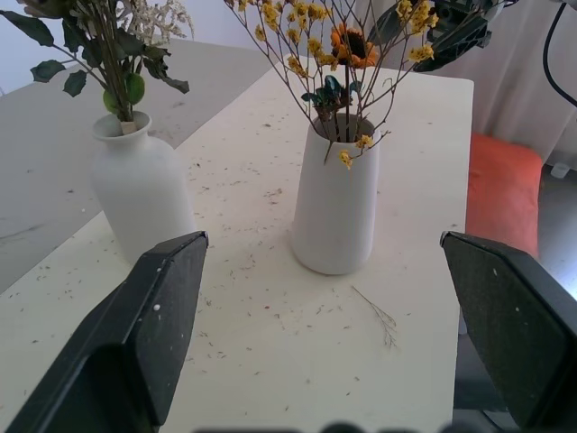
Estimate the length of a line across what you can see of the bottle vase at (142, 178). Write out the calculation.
Real size ≈ 7.4 cm
Edge pixels: (98, 200), (180, 160)
Size in pixels = √((180 − 98)² + (200 − 160)²) = 91 px
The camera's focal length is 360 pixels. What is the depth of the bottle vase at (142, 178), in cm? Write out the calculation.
Depth = focal length × real size / size in pixels = 360 × 7.4 / 91 = 29.3 cm
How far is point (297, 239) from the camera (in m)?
0.34
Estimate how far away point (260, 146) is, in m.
0.51
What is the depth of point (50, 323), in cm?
30.5
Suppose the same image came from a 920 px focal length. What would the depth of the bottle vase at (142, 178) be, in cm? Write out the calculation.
Depth = focal length × real size / size in pixels = 920 × 7.4 / 91 = 74.8 cm
